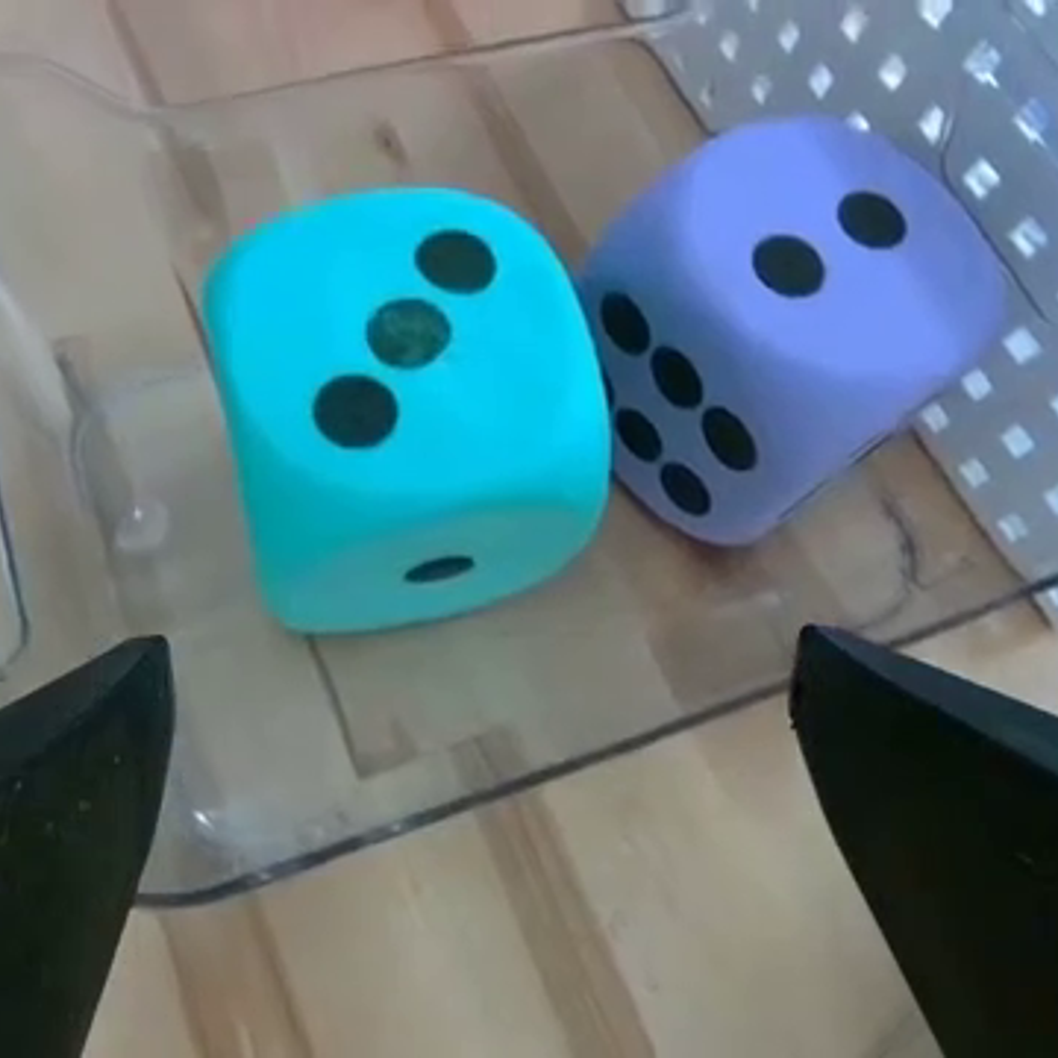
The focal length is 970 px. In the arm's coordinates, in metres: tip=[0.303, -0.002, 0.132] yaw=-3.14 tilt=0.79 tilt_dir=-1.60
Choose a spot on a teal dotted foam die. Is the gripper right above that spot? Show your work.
Teal dotted foam die: pixel (407, 412)
Going straight down, the gripper lands at: (441, 838)
Gap right in the picture: about -0.011 m
Gap up in the picture: about 0.073 m
Picture right, in the arm's axes = (cos(yaw), sin(yaw)) = (cos(-3.14), sin(-3.14)) = (-1.000, -0.002)
Picture up, in the arm's axes = (-sin(yaw), cos(yaw)) = (0.002, -1.000)
Move = gap right * picture right + gap up * picture up = -0.011 * (-1.000, -0.002) + 0.073 * (0.002, -1.000) = (0.011, -0.073) m
Goal = tip + move = (0.303, -0.002) + (0.011, -0.073) = (0.314, -0.075) m
Length of the move = sqrt(0.011^2 + (-0.073)^2) = 0.074 m
Lined up (within 0.02 m)? 0.074 >= 0.02, so no
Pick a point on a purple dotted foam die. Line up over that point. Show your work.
Purple dotted foam die: pixel (792, 324)
Going straight down, the gripper lands at: (441, 838)
Gap right in the picture: about 0.073 m
Gap up in the picture: about 0.100 m
Picture right, in the arm's axes = (cos(yaw), sin(yaw)) = (cos(-3.14), sin(-3.14)) = (-1.000, -0.002)
Picture up, in the arm's axes = (-sin(yaw), cos(yaw)) = (0.002, -1.000)
Move = gap right * picture right + gap up * picture up = 0.073 * (-1.000, -0.002) + 0.100 * (0.002, -1.000) = (-0.073, -0.100) m
Goal = tip + move = (0.303, -0.002) + (-0.073, -0.100) = (0.230, -0.102) m
Length of the move = sqrt((-0.073)^2 + (-0.100)^2) = 0.124 m
Already lined up (within 0.02 m)? 0.124 >= 0.02, so no
